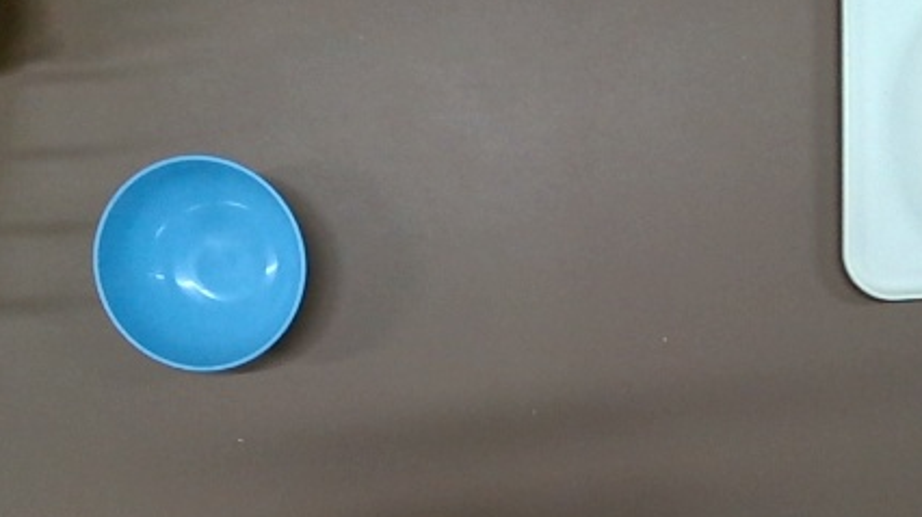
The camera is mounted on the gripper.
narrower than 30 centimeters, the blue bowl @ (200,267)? Yes
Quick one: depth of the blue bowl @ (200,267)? 56.1 centimeters
